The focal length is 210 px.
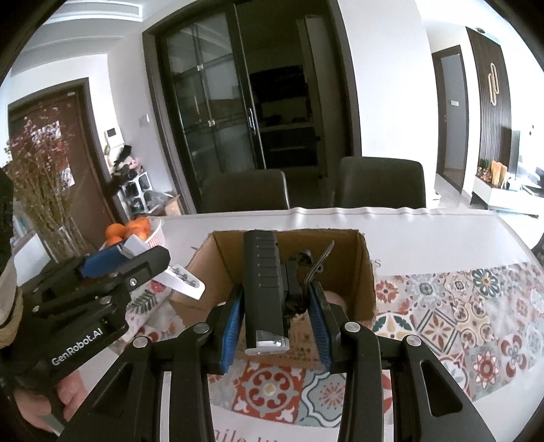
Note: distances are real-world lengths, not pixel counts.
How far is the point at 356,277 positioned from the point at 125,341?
0.435m

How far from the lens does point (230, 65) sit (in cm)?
114.4

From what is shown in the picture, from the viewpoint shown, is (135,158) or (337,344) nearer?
(337,344)

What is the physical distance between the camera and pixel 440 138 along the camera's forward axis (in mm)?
2353

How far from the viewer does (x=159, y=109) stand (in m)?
1.328

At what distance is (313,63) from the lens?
112.4 cm

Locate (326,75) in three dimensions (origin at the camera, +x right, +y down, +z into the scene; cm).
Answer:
(37.0, -113.4, 115.6)

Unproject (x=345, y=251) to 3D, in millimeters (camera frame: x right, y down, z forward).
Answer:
(101, 25, 292)

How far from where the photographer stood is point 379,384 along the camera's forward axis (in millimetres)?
45

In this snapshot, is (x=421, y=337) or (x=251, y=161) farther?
(x=251, y=161)

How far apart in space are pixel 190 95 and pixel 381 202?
160.0 centimetres

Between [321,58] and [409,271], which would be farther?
[321,58]

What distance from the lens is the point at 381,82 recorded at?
93.0 centimetres

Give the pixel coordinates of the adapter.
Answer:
(185, 282)

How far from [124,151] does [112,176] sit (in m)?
0.281

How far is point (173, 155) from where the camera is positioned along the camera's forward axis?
1.592m

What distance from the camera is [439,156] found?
2.515 meters

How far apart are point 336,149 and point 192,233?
1281mm
